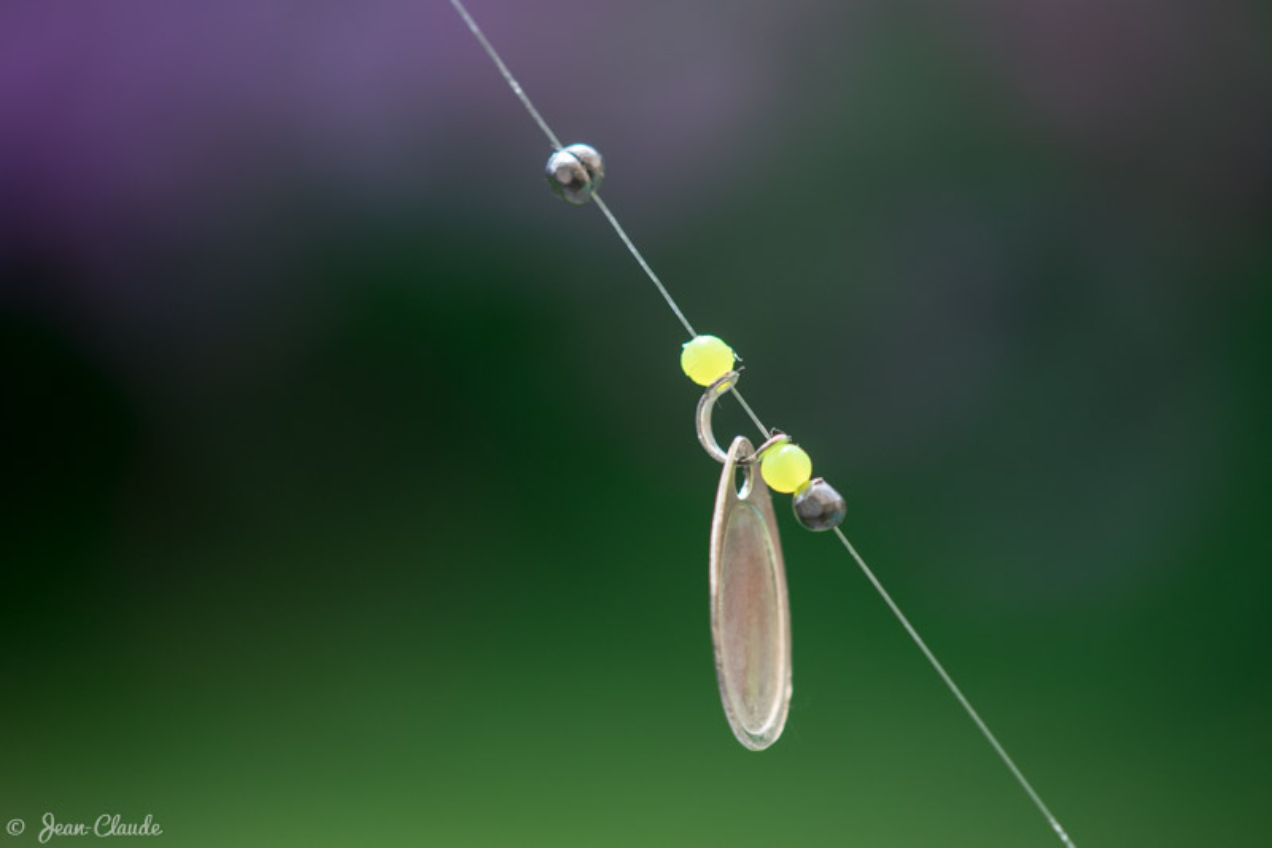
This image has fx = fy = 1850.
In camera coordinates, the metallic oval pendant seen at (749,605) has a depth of 4 in.
